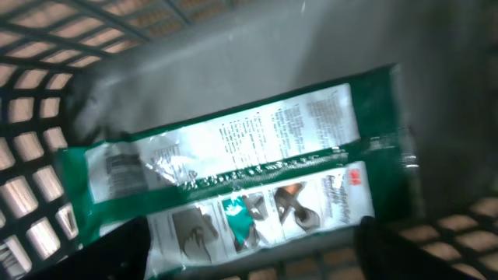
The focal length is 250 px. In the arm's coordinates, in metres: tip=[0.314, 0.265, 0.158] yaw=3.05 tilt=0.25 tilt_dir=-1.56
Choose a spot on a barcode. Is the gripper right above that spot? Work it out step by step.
Barcode: pixel (125, 169)
Going straight down, the gripper lands at: (253, 148)
Error right in the image ~ -0.112 m
Error up in the image ~ -0.019 m
Image right, in the arm's axes = (cos(yaw), sin(yaw)) = (cos(3.05), sin(3.05)) = (-0.996, 0.091)
Image up, in the arm's axes = (-sin(yaw), cos(yaw)) = (-0.091, -0.996)
Move = error right * image right + error up * image up = -0.112 * (-0.996, 0.091) + (-0.019) * (-0.091, -0.996) = (0.113, 0.009) m
New position = tip + move = (0.314, 0.265) + (0.113, 0.009) = (0.427, 0.274) m
Length of the move = sqrt(0.113**2 + 0.009**2) = 0.113 m
Lined up (within 0.02 m)? 0.113 >= 0.02, so no
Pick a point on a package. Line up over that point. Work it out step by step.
Package: pixel (261, 174)
Going straight down, the gripper lands at: (253, 148)
Error right in the image ~ 0.007 m
Error up in the image ~ -0.023 m
Image right, in the arm's axes = (cos(yaw), sin(yaw)) = (cos(3.05), sin(3.05)) = (-0.996, 0.091)
Image up, in the arm's axes = (-sin(yaw), cos(yaw)) = (-0.091, -0.996)
Move = error right * image right + error up * image up = 0.007 * (-0.996, 0.091) + (-0.023) * (-0.091, -0.996) = (-0.005, 0.024) m
New position = tip + move = (0.314, 0.265) + (-0.005, 0.024) = (0.309, 0.289) m
Length of the move = sqrt((-0.005)**2 + 0.024**2) = 0.025 m
Lined up before the move (within 0.02 m)? 0.025 >= 0.02, so no
